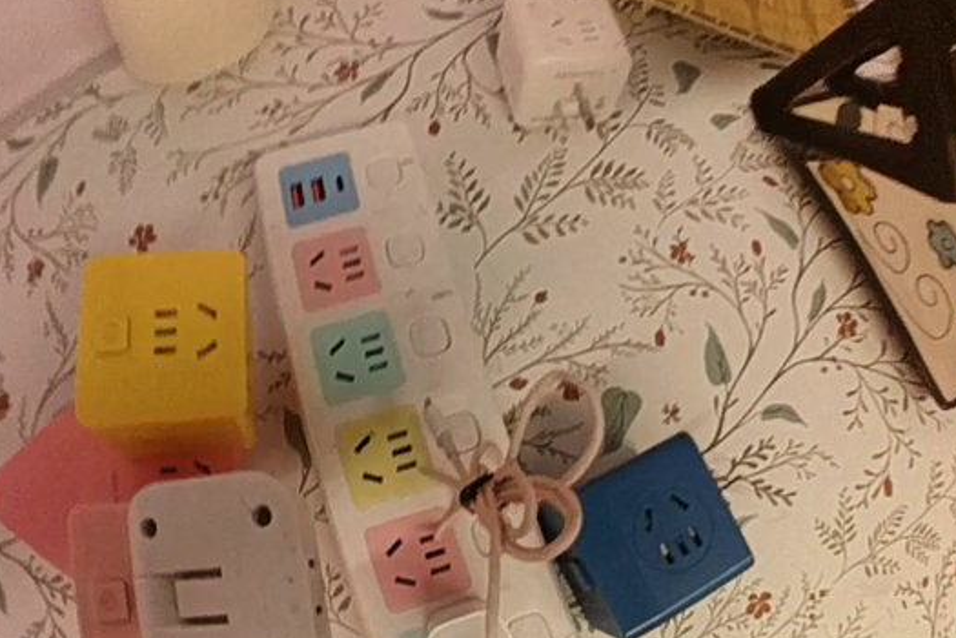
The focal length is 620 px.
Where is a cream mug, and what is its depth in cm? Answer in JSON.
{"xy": [184, 19], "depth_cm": 24.4}
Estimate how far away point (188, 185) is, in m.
0.274
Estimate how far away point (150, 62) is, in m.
0.263
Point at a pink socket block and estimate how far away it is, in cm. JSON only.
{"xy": [419, 565], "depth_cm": 22.5}
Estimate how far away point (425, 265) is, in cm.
25.7
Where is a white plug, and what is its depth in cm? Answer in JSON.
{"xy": [230, 593], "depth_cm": 14.0}
